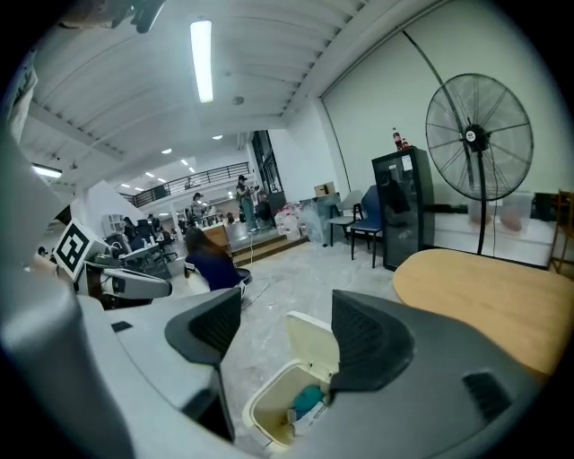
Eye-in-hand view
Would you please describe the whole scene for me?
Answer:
This is a wide, fisheye view of a bright indoor workspace with a pale floor, white walls and strip lighting, with dark gripper jaws in the foreground. On the right are a wooden table, a large fan, a black cabinet and some chairs, while an open cream container sits on the floor between the jaws. Further back, several people can be seen near steps and a raised area with a railing above.
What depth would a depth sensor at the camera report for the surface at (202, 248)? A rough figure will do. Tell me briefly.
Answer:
The surface at (202, 248) has a depth from the camera of 108 cm.
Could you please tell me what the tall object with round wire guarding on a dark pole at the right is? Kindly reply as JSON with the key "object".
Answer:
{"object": "fan"}
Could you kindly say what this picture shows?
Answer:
It shows a gripper's fisheye view of a large indoor workspace with people, furniture and an open container on the floor.
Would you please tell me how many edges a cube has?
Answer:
12 edges
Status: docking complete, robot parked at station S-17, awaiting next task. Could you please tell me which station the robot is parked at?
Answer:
Station S-17
